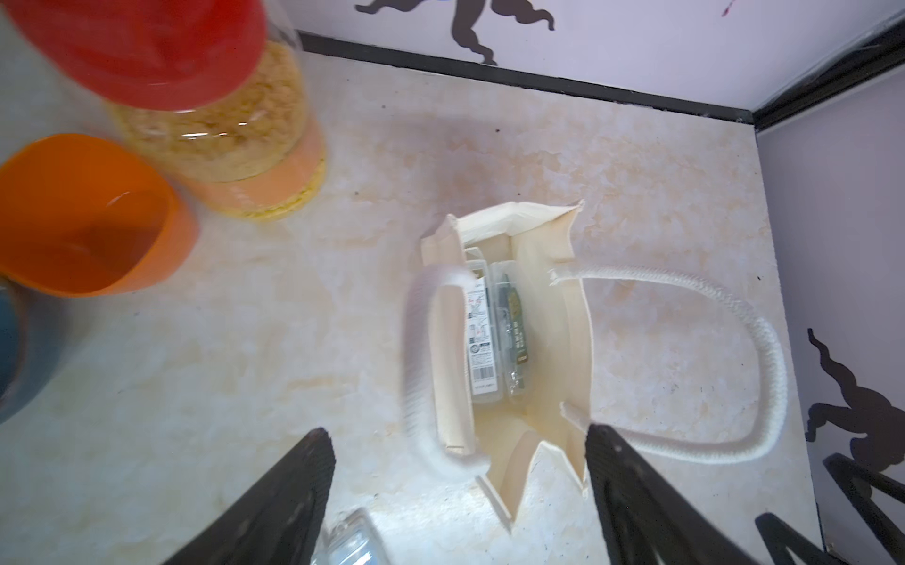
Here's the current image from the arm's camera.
To put the red-lidded jar at column 148, row 50 at the image centre by sliding the object itself, should it move left or right? right
A horizontal line sweeps up the photo from the bottom edge. Which of the red-lidded jar at column 148, row 50 or the orange cup at column 82, row 220 does it touch first? the orange cup
Moving the orange cup at column 82, row 220 which way, left or right, would make it less off-centre in the picture? right
